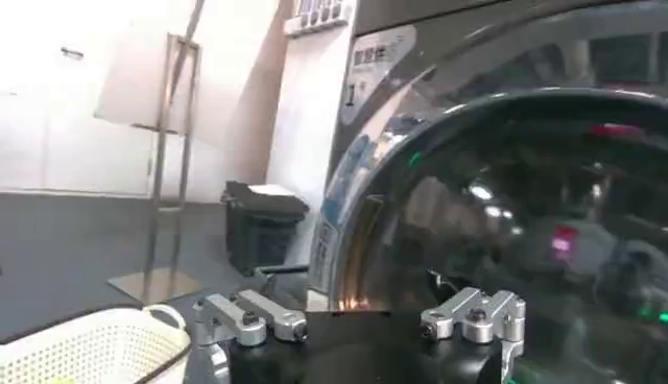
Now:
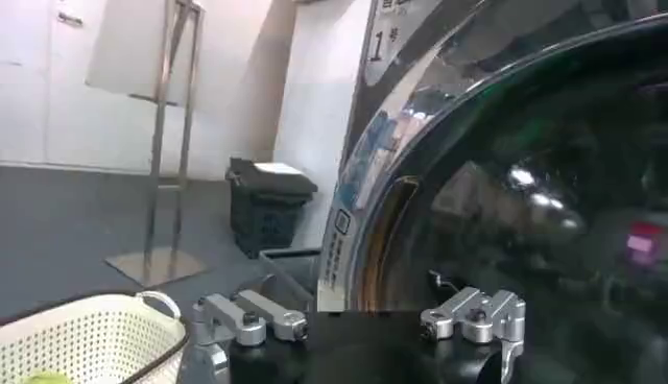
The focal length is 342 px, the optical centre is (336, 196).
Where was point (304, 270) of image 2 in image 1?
[297, 286]
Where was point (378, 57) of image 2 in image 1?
[352, 103]
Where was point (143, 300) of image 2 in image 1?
[150, 313]
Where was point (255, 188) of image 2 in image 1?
[249, 209]
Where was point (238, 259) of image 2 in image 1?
[234, 277]
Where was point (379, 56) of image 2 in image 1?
[352, 102]
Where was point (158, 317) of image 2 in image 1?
[163, 328]
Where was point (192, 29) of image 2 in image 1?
[192, 64]
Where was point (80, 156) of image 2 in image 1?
[79, 181]
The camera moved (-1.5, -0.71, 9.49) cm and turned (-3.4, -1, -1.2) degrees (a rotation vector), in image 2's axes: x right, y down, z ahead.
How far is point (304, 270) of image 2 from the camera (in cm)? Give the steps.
Same point in image 1: (297, 286)
Lens distortion: small
Corrected for the turn = (297, 286) rotated by (3.4, 1, 1.2) degrees = (302, 264)
Parallax in y = 264 - 270 = -6 px, too small to triangulate
Depth ≈ 138.8 cm
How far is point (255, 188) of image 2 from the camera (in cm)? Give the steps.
Same point in image 1: (249, 209)
Lens distortion: small
Corrected for the turn = (249, 209) rotated by (3.4, 1, 1.2) degrees = (255, 187)
Parallax in y = 187 - 188 = -1 px, too small to triangulate
Depth ≈ 168.3 cm
